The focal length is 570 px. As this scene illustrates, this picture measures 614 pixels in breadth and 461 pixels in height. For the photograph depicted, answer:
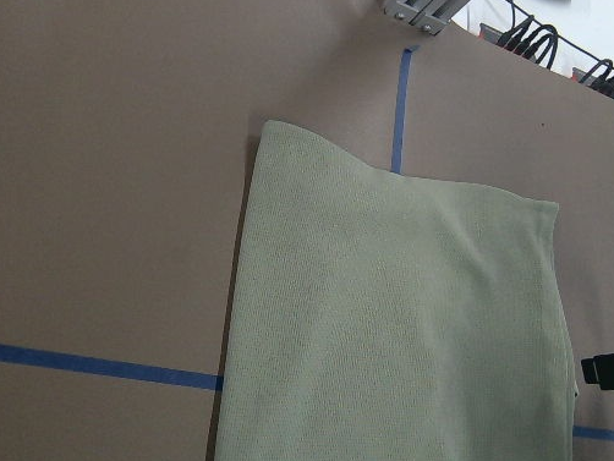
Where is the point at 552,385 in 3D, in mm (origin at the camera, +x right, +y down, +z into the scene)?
(233, 147, 532)

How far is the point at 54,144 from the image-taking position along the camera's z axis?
0.410 meters

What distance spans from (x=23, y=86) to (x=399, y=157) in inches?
12.33

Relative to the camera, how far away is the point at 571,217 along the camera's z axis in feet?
1.986

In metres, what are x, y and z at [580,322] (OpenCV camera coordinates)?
(0.279, 0.094, 0.570)

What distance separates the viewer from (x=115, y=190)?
1.375 feet

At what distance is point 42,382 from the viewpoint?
37.1cm

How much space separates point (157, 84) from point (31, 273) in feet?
0.559

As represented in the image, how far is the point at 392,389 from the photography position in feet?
1.518

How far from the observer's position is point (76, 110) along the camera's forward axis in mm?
423

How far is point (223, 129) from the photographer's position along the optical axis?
46.6 cm

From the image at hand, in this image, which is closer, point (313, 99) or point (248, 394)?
point (248, 394)

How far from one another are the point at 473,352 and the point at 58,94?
39.9 centimetres

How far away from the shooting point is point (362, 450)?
0.439 metres

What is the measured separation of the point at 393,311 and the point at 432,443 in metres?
0.111

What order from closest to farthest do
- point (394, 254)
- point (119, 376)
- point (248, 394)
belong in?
point (119, 376), point (248, 394), point (394, 254)

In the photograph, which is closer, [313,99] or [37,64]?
[37,64]

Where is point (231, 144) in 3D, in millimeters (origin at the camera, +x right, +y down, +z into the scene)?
(-61, -70, 465)

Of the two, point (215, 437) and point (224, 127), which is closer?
point (215, 437)

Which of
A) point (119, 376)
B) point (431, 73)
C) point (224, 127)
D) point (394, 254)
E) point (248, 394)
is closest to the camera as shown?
point (119, 376)

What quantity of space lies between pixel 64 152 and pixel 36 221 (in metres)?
0.054

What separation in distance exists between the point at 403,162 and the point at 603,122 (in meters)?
0.310

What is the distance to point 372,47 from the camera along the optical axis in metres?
0.551
